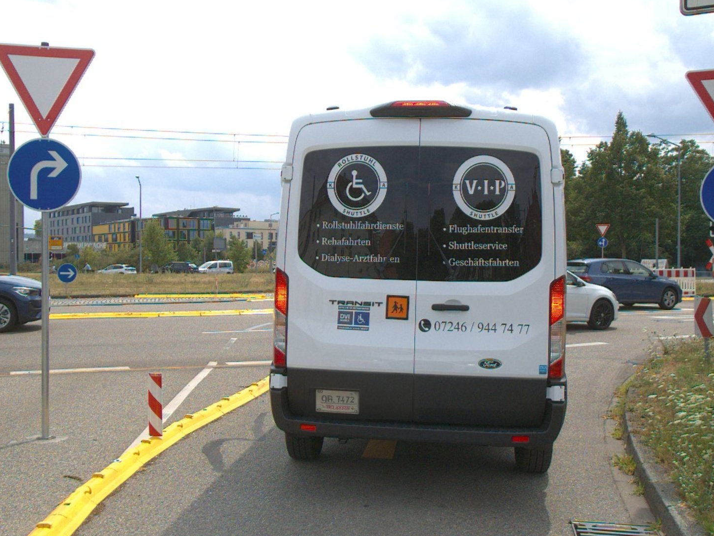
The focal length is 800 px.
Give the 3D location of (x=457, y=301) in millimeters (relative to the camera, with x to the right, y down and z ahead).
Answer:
(629, 202, 5046)

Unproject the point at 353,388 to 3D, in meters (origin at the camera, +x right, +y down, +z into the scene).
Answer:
(-0.02, 0.75, 5.22)

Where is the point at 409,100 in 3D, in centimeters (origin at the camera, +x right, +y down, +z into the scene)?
(34, -102, 512)

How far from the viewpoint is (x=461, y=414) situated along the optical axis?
499 cm

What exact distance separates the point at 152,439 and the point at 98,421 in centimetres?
109

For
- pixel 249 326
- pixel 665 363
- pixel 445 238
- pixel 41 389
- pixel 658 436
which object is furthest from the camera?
pixel 249 326

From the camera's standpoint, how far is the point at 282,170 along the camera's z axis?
16.7ft

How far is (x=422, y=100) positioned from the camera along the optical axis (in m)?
5.15

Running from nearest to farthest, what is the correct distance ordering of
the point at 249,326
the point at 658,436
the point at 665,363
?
the point at 658,436
the point at 665,363
the point at 249,326

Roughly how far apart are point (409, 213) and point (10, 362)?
856 centimetres

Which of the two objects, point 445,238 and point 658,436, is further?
point 658,436

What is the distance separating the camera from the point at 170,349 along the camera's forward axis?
43.4 ft

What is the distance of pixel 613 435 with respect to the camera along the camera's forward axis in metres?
7.25

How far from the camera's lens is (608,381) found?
10197mm

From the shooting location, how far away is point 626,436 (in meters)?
7.20

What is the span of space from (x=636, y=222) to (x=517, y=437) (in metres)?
58.9

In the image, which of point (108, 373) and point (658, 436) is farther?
point (108, 373)

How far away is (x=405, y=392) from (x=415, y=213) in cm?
109

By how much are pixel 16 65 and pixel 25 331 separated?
33.9 ft

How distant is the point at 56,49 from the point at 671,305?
22.9 meters

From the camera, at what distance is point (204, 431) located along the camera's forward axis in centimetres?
702

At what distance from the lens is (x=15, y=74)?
21.7ft

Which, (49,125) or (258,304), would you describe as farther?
(258,304)
